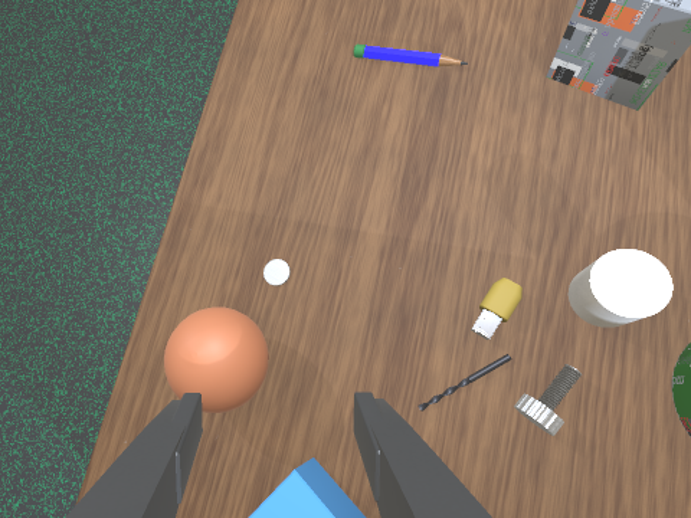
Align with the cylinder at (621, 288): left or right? Right for the cylinder at (621, 288).
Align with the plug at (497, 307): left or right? Right for the plug at (497, 307).
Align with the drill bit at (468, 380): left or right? Right for the drill bit at (468, 380).
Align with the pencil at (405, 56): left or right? Right for the pencil at (405, 56).
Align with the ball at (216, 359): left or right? Left for the ball at (216, 359).
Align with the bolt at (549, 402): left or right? Right for the bolt at (549, 402).
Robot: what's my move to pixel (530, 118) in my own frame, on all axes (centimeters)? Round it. 18 cm right, 11 cm up and 22 cm forward to get there.
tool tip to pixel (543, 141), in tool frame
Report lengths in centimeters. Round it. 18 cm right, 9 cm up and 21 cm forward in the hand's frame.
